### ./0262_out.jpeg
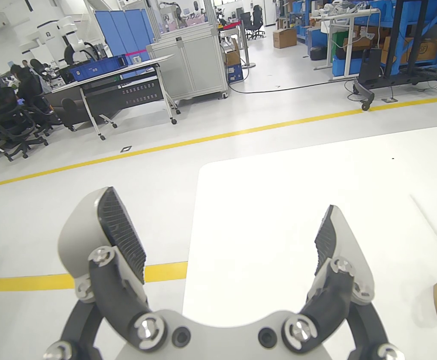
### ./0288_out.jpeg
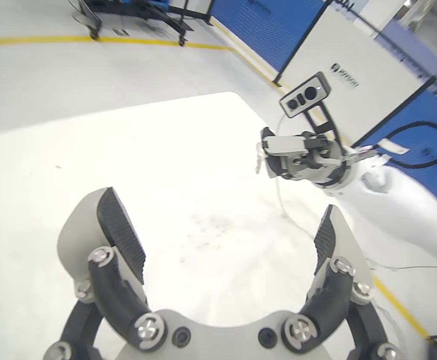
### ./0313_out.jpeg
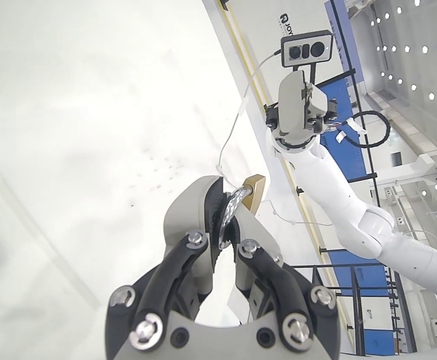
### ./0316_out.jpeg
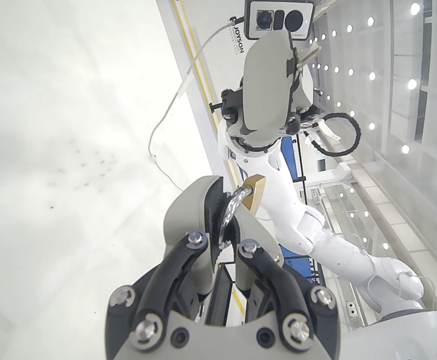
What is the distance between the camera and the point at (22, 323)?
Estimated at 0.17 m.

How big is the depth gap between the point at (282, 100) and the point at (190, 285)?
Around 0.04 m, I think.

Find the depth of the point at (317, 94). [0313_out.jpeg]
0.21 m from the camera.

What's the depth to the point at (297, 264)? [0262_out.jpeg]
About 0.28 m from the camera.

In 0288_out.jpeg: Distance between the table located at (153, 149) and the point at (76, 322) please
Close to 0.37 m.

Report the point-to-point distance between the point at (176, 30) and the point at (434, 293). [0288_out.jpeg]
Looks like 3.97 m.

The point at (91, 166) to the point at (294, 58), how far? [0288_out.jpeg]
Estimated: 3.00 m.

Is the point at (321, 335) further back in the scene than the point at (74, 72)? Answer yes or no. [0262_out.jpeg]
No.

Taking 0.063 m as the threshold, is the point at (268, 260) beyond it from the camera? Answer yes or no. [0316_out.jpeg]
Yes.

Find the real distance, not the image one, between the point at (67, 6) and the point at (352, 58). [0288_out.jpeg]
approx 2.87 m

